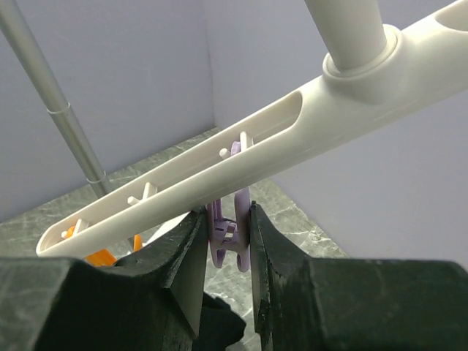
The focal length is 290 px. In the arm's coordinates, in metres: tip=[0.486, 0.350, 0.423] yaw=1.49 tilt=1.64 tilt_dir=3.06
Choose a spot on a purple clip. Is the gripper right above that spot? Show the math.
Purple clip: at (235, 234)
Going straight down, the gripper lands at: (229, 209)
Gap right in the image ≈ 0.003 m
Gap up in the image ≈ -0.015 m
Image right, in the arm's axes = (cos(yaw), sin(yaw)) = (cos(1.49), sin(1.49)) = (0.081, 0.997)
Image up, in the arm's axes = (-sin(yaw), cos(yaw)) = (-0.997, 0.081)
Move = gap right * image right + gap up * image up = 0.003 * (0.081, 0.997) + (-0.015) * (-0.997, 0.081) = (0.015, 0.002) m
Goal = tip + move = (0.486, 0.350) + (0.015, 0.002) = (0.501, 0.352) m
Length of the move = sqrt(0.015^2 + 0.002^2) = 0.015 m
Lined up (within 0.02 m)? 0.015 < 0.02, so yes
